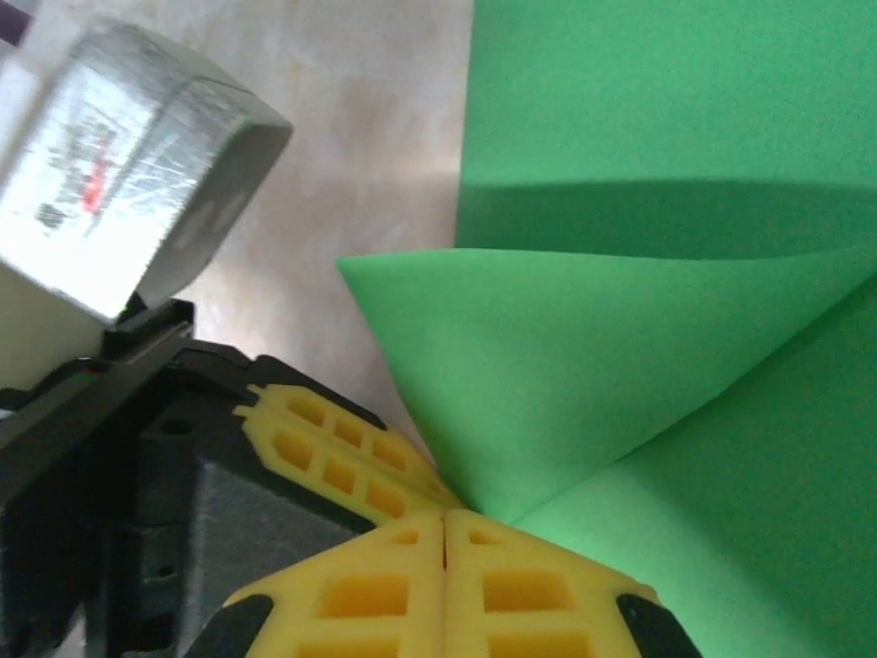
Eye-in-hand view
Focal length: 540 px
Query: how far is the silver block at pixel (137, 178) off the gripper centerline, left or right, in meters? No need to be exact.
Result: About 0.05 m left.
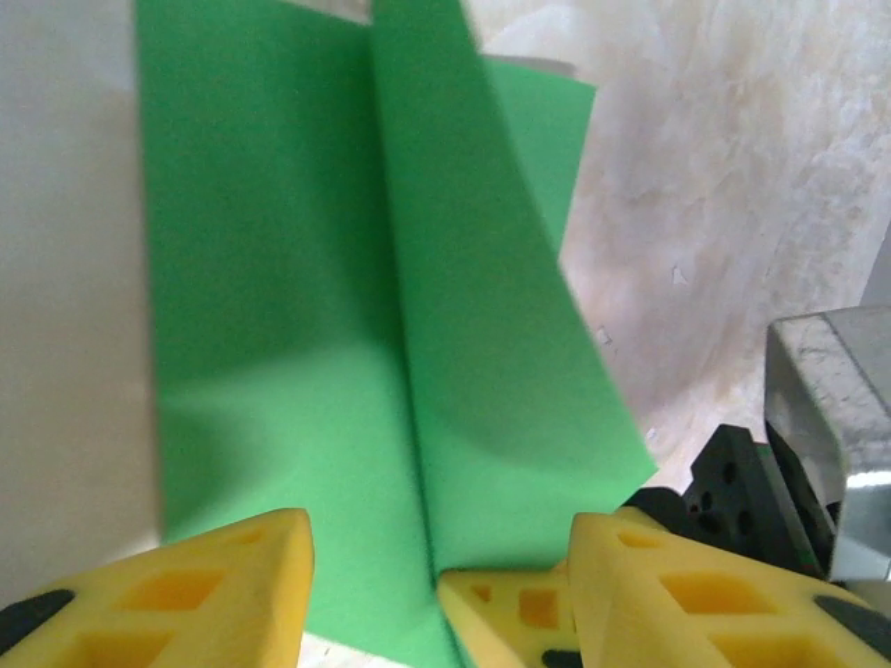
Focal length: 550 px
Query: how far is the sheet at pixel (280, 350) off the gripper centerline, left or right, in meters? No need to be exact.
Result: About 0.03 m left.
